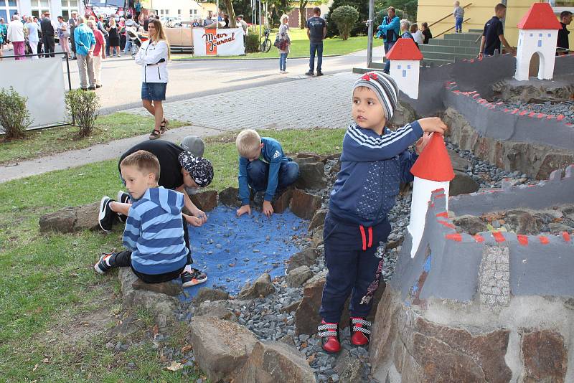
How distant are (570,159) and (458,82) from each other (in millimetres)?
3662

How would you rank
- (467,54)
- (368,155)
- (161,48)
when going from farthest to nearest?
(467,54)
(161,48)
(368,155)

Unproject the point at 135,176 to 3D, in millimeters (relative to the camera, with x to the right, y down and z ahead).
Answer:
(-1111, -108, 4227)

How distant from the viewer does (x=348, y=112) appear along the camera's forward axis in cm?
1116

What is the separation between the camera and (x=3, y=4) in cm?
3566

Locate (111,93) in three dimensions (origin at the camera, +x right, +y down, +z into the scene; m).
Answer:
(-4.51, -2.52, 14.84)

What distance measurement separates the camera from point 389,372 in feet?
9.93

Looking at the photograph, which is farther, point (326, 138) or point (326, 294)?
point (326, 138)

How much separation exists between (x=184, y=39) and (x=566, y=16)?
19585 mm

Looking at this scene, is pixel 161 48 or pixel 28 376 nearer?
pixel 28 376

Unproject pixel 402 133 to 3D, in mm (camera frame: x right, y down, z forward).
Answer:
(607, -305, 3045)

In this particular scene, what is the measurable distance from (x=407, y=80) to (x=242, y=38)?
20.7m

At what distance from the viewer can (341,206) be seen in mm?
3252

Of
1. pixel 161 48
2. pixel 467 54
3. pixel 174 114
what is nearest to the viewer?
pixel 161 48

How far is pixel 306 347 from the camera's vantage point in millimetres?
3492

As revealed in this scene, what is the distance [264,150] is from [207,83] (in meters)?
11.2

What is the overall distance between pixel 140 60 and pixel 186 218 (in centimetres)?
470

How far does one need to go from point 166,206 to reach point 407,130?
6.50 feet

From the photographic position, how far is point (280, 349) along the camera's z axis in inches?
117

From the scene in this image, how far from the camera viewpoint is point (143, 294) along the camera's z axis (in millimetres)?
4156

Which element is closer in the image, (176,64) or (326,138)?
(326,138)

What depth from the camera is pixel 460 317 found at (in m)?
2.74

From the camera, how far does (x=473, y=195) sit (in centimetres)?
412
